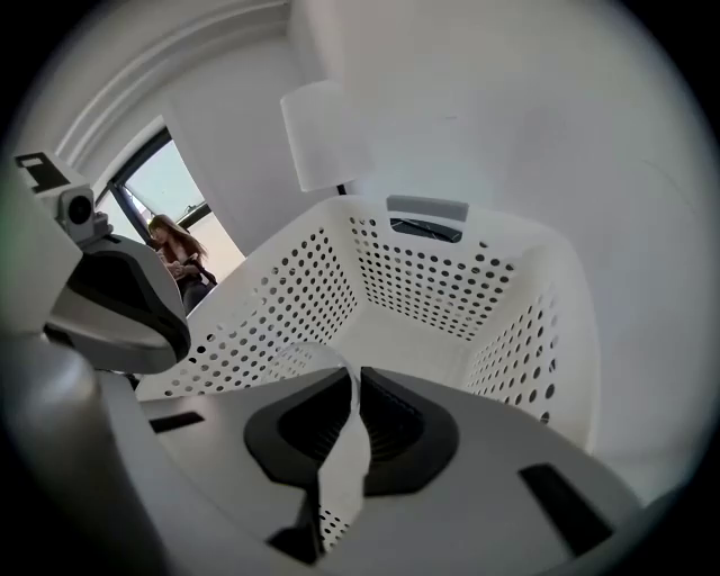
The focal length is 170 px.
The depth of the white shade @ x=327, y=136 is 21.7 centimetres.
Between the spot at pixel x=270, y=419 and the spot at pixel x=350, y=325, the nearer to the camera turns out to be the spot at pixel x=270, y=419.
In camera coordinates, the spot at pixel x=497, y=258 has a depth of 13.1 centimetres.
